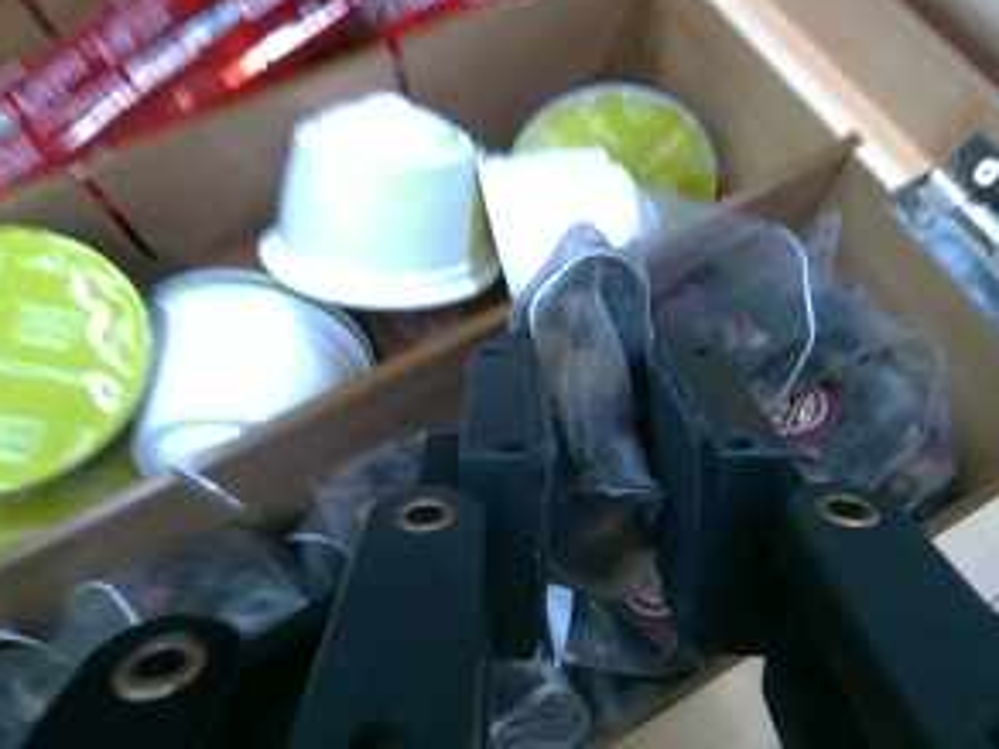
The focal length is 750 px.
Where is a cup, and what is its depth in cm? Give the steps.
Location: (378, 237)
Endpoints: (378, 94), (378, 309)
Size in the image = 309 - 94 = 215 px
Physical size ~ 4.5 cm
Distance = focal length * physical size / size in the image = 750 * 4.5 / 215 = 15.7 cm
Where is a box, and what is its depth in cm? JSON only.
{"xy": [740, 18], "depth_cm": 16.3}
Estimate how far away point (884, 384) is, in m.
0.15
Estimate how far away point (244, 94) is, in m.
0.16
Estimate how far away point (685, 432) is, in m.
0.08
